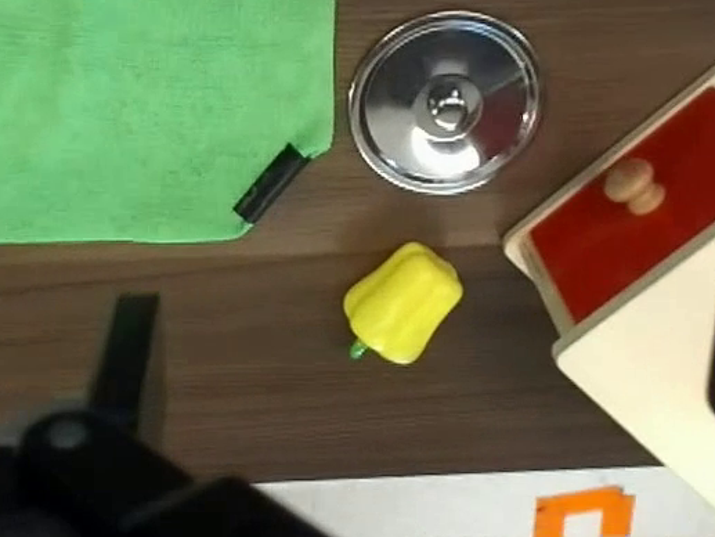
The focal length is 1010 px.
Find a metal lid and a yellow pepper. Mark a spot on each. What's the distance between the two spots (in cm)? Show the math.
Metal lid: at (446, 103), depth ~ 50.8 cm
Yellow pepper: at (403, 303), depth ~ 52.3 cm
Gap across the image ~ 10.4 cm
Depth gap = 52.3 - 50.8 = 1.5 cm
Straight-line distance = sqrt(gap across the image**2 + depth gap**2) = sqrt(10.4**2 + 1.5**2) = 10.5 cm
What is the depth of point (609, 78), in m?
0.504
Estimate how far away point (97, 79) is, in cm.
50.4
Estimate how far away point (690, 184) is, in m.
0.456
